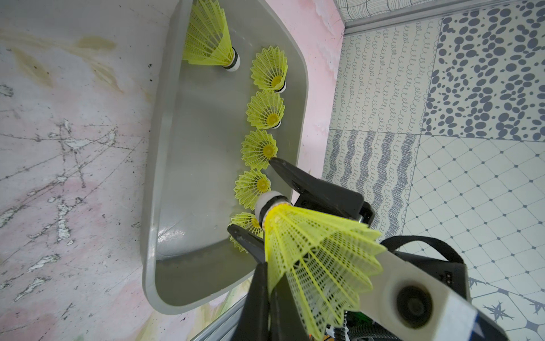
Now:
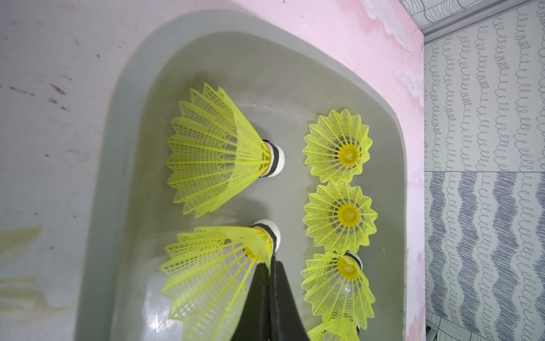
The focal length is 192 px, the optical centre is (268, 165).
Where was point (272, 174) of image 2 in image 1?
[230, 68]
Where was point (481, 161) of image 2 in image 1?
[361, 124]
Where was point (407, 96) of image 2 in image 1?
[325, 66]
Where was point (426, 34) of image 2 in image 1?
[347, 27]
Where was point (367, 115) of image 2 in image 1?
[289, 54]
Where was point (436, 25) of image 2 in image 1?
[354, 22]
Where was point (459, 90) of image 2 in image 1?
[359, 74]
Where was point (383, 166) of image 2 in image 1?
[296, 94]
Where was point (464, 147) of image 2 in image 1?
[355, 114]
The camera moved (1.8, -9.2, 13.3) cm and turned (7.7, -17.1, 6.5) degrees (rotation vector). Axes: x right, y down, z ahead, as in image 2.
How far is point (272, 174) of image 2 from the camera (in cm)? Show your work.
Match in image 1: (230, 68)
Lens distortion: small, but non-square pixels can throw off triangulation
Estimated depth ≈ 14.4 cm
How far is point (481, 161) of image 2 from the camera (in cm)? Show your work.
Match in image 1: (361, 124)
Lens distortion: small
Without the rotation = (361, 124) rotated by (-7.7, 17.1, -6.5) degrees = (437, 129)
Parallax in x = 437 − 481 = -44 px
Pixels from centre = 437 − 268 = 169 px
Depth = (focal length × move right − pixels from centre × move ahead) / parallax = (192 × 1.8 − 169 × 13.3) / (-44) = (345.6 − 2247.7) / (-44) = -1902.1 / (-44) = 43.2 cm
